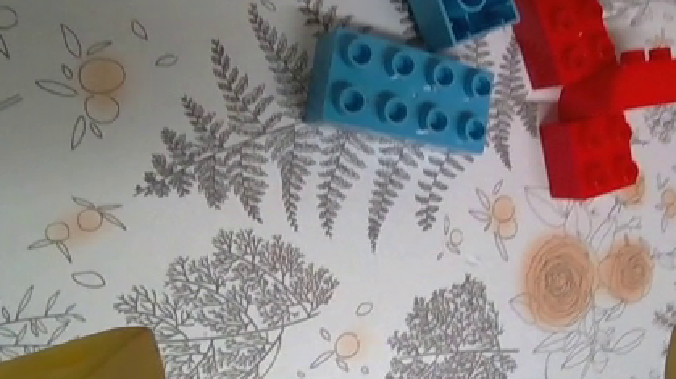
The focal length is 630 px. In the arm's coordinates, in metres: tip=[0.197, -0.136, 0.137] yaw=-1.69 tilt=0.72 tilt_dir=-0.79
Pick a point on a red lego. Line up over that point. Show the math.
Red lego: pixel (563, 39)
Spot straight below the gripper: (227, 261)
Gap right in the image ≈ 0.126 m
Gap up in the image ≈ 0.080 m
Image right, in the arm's axes = (cos(yaw), sin(yaw)) = (cos(-1.69), sin(-1.69)) = (-0.119, -0.993)
Image up, in the arm's axes = (-sin(yaw), cos(yaw)) = (0.993, -0.119)
Move = gap right × image right + gap up × image up = 0.126 × (-0.119, -0.993) + 0.080 × (0.993, -0.119) = (0.064, -0.135) m
New position = tip + move = (0.197, -0.136) + (0.064, -0.135) = (0.261, -0.271) m
Distance to move = √(0.064² + (-0.135)²) = 0.149 m
Lined up before moving (within 0.02 m)? 0.149 ≥ 0.02, so no
